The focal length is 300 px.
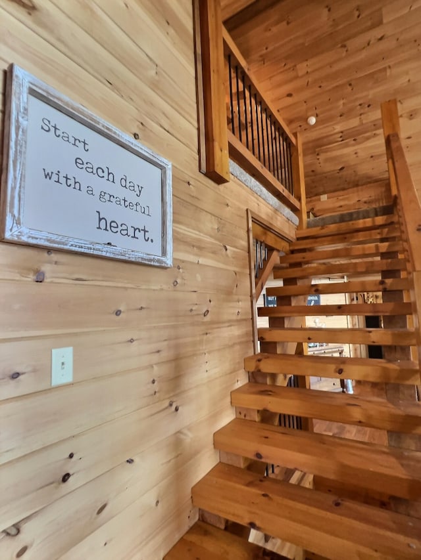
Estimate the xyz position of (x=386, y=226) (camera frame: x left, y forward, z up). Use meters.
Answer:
(-1.72, 2.92, 0.53)

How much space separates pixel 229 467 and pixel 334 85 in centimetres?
396

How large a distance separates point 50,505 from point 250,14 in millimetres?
3787

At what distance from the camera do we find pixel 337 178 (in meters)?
4.89

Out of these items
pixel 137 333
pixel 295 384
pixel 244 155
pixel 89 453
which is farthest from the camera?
pixel 295 384

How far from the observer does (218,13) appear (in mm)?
1922

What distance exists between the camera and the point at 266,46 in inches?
121

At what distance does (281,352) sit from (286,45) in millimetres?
3052

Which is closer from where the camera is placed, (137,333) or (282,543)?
(137,333)

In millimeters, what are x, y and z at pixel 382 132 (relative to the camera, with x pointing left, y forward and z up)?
(-2276, 3965, 1950)

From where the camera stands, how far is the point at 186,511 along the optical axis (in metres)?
1.40

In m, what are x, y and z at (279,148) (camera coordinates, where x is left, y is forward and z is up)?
(-0.78, 3.38, 1.49)

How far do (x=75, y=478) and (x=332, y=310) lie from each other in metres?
1.97

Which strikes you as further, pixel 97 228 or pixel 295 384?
pixel 295 384

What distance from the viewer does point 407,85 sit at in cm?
332

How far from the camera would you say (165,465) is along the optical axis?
130cm

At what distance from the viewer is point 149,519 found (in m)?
1.21

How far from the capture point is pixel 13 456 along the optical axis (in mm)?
796

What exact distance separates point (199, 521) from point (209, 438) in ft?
1.19

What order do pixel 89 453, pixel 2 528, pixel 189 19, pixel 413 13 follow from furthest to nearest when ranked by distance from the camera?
pixel 413 13, pixel 189 19, pixel 89 453, pixel 2 528

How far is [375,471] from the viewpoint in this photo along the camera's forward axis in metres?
1.25

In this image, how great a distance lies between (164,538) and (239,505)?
1.12 ft

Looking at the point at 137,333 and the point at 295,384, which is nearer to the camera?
the point at 137,333
